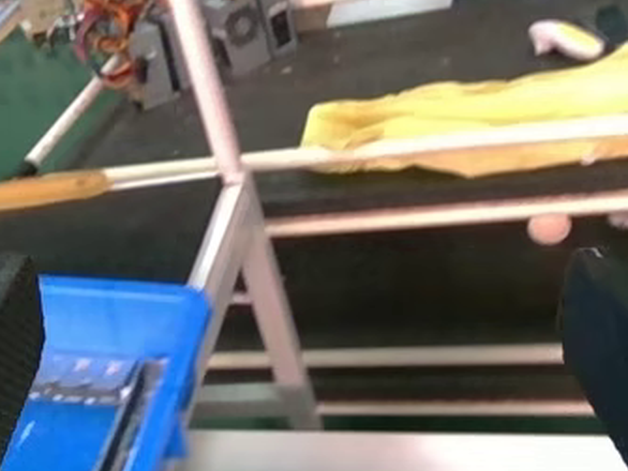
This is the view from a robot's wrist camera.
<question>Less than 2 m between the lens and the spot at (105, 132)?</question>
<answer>yep</answer>
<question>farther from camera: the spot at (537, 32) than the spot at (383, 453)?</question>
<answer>yep</answer>
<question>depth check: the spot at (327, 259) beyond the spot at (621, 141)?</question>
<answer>yep</answer>
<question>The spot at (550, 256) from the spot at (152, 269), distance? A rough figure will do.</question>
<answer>1.1 m</answer>
